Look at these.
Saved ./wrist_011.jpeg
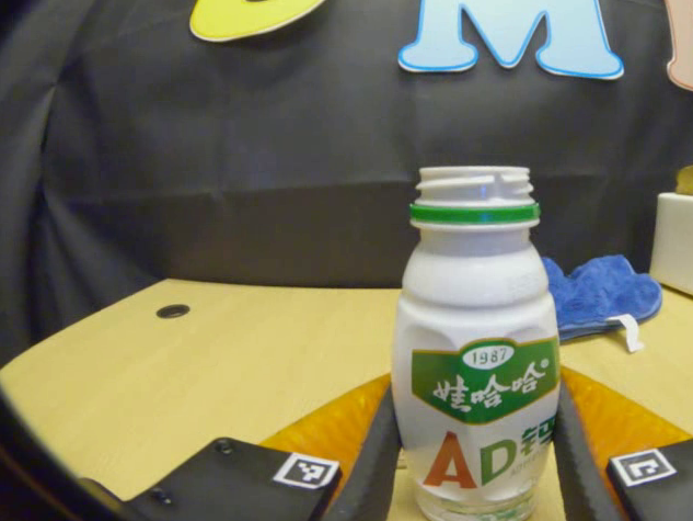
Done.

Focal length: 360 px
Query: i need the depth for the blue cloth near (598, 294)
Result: 33.5 centimeters
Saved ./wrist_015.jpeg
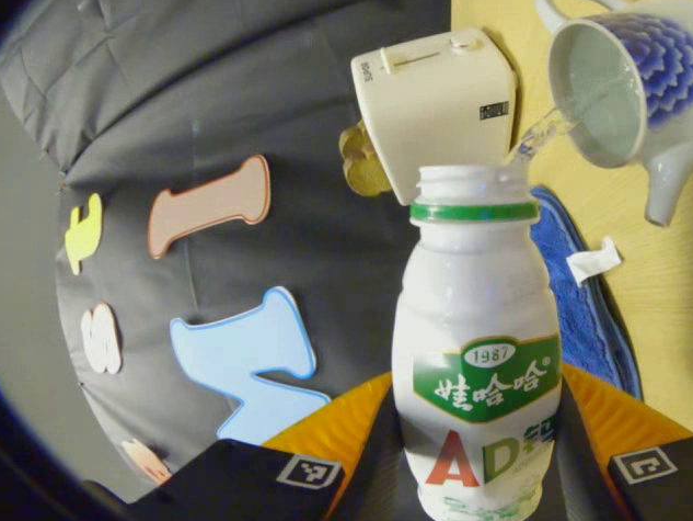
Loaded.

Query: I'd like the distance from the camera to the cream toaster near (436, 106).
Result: 29.8 centimeters
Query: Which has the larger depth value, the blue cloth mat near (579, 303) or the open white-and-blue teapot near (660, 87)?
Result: the blue cloth mat
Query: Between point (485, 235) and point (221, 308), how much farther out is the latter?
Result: 51.7 centimeters
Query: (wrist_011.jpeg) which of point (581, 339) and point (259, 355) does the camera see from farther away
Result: point (259, 355)
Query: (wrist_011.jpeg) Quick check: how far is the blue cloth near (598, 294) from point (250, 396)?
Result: 40.4 centimeters
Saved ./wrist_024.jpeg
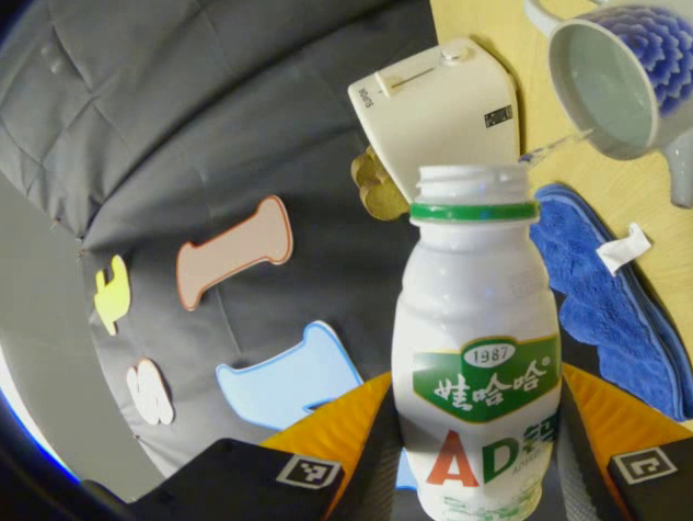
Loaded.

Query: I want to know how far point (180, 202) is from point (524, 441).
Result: 84.3 centimeters
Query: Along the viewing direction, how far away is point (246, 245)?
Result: 66.7 centimeters
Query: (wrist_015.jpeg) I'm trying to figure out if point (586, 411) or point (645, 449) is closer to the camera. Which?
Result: point (645, 449)
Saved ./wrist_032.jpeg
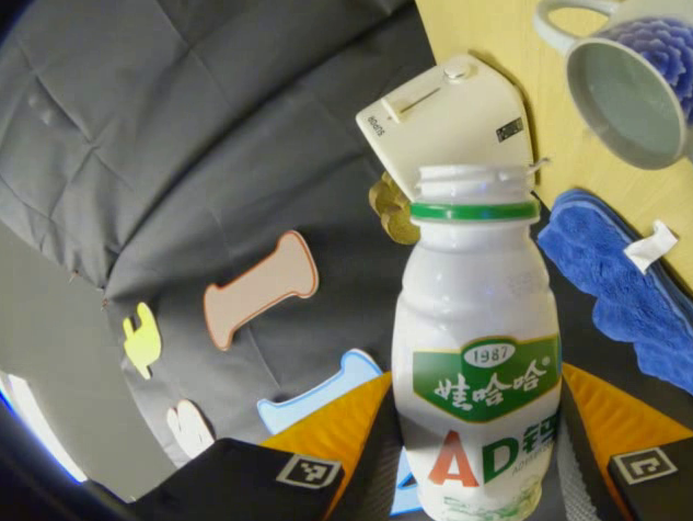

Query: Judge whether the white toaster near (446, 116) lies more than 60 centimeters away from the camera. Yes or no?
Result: no
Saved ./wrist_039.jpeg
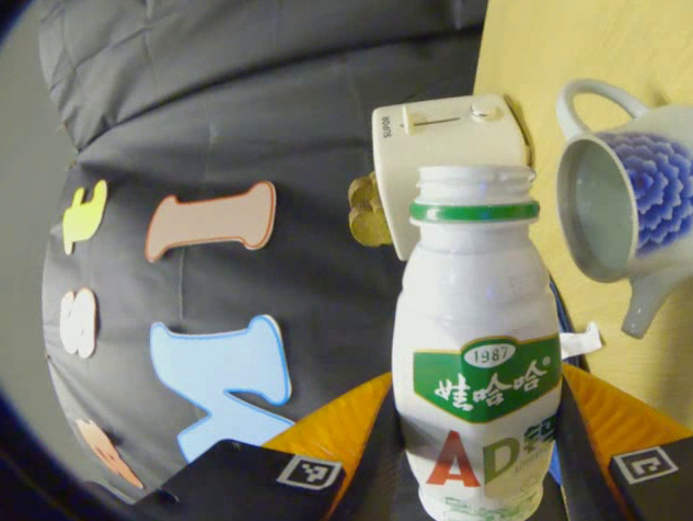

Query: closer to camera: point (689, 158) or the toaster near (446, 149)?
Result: point (689, 158)
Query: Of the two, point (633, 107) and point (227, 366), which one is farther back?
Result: point (227, 366)
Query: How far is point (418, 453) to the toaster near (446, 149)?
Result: 30.3 centimeters
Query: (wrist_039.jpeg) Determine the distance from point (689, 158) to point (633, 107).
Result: 6.4 centimeters
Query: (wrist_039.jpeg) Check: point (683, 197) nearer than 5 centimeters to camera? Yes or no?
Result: no
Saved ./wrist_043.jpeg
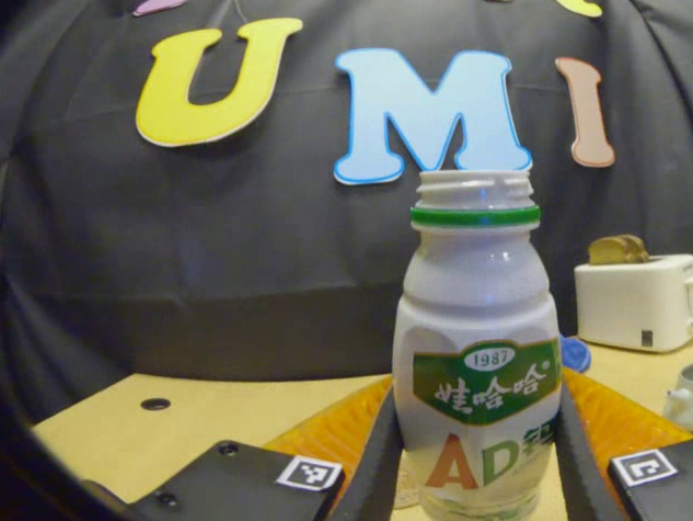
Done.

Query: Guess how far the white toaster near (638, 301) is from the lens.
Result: 40.7 centimeters
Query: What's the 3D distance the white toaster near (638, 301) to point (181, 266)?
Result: 79.7 centimeters
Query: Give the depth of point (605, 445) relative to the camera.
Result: 6.6 centimeters
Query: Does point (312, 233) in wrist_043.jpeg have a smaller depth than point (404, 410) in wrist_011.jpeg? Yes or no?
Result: no
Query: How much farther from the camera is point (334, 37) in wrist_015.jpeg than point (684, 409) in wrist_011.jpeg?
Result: 40.1 centimeters
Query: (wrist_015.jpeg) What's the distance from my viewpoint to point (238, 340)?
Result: 57.9 centimeters
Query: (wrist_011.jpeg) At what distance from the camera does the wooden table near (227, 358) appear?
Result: 38.3 centimeters
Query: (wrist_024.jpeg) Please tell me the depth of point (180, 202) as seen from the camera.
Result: 76.7 centimeters
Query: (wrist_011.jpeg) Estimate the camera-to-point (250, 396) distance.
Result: 30.5 centimeters
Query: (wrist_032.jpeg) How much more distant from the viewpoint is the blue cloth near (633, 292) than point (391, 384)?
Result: 12.5 centimeters
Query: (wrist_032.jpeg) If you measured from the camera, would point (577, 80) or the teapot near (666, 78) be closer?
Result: the teapot near (666, 78)
